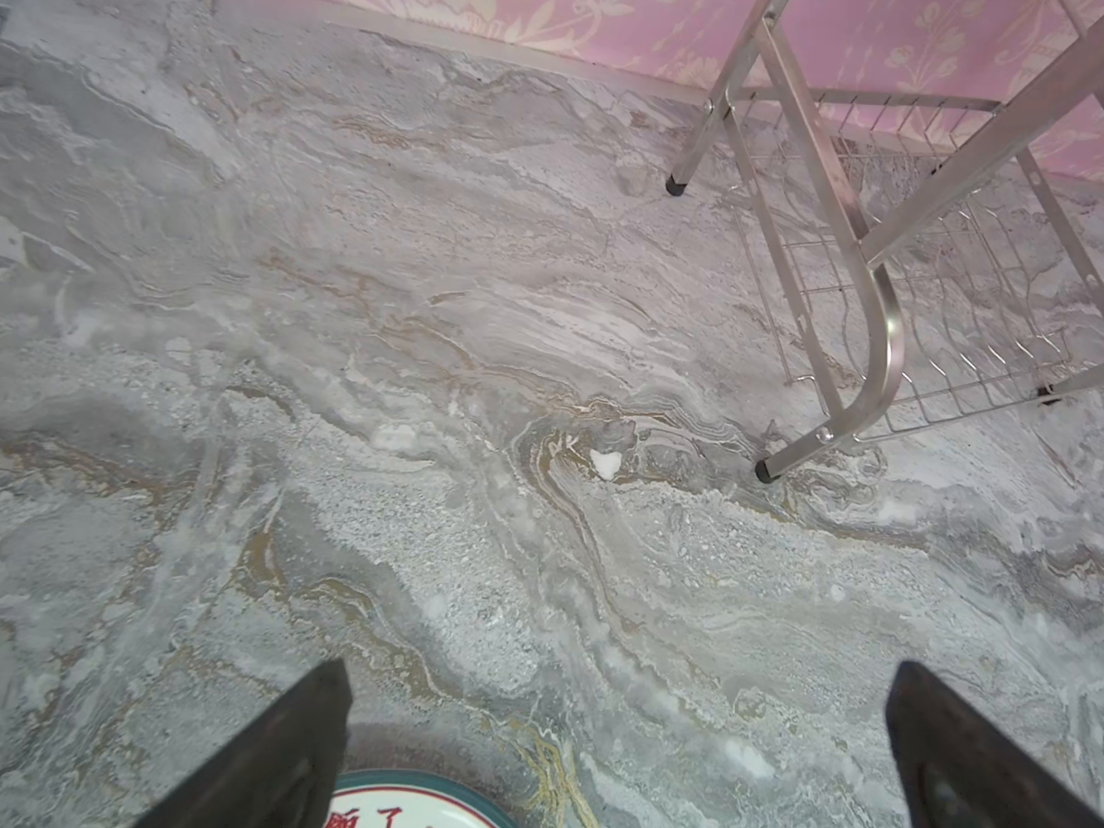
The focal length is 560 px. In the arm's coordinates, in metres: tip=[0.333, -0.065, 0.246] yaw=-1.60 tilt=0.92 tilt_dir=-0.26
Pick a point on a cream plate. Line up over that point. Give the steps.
Cream plate: pixel (410, 827)
Where the gripper would land: (481, 658)
Offset right in the picture ≈ -0.027 m
Offset up in the picture ≈ -0.064 m
Picture right, in the arm's axes = (cos(yaw), sin(yaw)) = (cos(-1.60), sin(-1.60)) = (-0.029, -1.000)
Picture up, in the arm's axes = (-sin(yaw), cos(yaw)) = (1.000, -0.029)
Move = offset right × picture right + offset up × picture up = -0.027 × (-0.029, -1.000) + (-0.064) × (1.000, -0.029) = (-0.063, 0.029) m
New position = tip + move = (0.333, -0.065) + (-0.063, 0.029) = (0.270, -0.036) m
Distance to move = √((-0.063)² + 0.029²) = 0.069 m
Lined up to begin with (within 0.02 m)? 0.069 ≥ 0.02, so no
